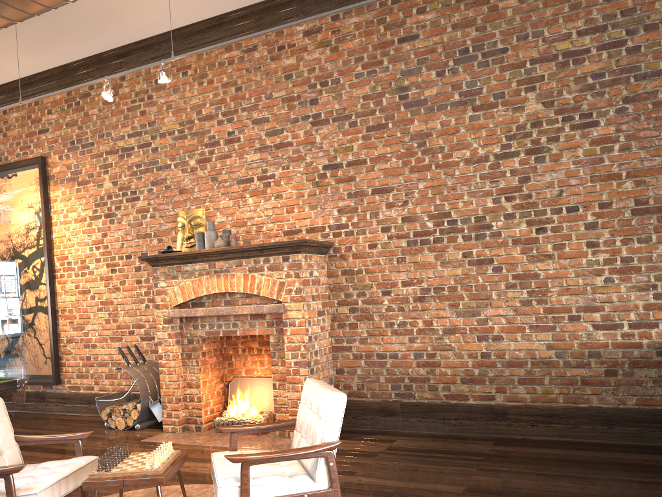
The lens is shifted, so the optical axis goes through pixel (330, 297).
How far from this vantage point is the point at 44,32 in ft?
20.4

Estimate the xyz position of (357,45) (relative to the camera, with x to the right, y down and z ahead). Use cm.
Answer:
(26, -247, 562)

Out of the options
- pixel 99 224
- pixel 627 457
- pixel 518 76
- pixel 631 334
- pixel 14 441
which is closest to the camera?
pixel 14 441

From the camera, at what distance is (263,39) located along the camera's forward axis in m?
6.08

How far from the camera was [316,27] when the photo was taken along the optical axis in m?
5.81

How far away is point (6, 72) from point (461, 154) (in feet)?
19.1

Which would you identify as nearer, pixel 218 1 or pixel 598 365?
pixel 598 365

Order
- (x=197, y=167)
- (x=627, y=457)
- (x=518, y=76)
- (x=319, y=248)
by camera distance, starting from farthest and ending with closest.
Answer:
(x=197, y=167)
(x=319, y=248)
(x=518, y=76)
(x=627, y=457)

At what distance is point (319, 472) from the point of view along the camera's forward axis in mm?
3105

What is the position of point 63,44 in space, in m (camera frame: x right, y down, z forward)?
(-3.05, -2.88, 6.55)

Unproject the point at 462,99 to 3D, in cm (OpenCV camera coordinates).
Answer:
(120, -179, 521)

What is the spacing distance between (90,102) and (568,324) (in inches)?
242

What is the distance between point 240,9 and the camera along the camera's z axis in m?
5.96

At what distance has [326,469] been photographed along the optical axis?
3115 millimetres

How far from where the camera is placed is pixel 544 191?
4944mm

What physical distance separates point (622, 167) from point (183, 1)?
4.44 metres

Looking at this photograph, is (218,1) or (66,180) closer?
(218,1)

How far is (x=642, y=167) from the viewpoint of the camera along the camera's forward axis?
15.2 ft

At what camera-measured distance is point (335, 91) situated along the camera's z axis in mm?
5746

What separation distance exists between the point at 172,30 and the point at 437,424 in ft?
16.6

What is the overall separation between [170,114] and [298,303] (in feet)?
9.68

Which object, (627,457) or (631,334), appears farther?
(631,334)

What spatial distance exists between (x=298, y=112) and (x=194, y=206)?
63.8 inches
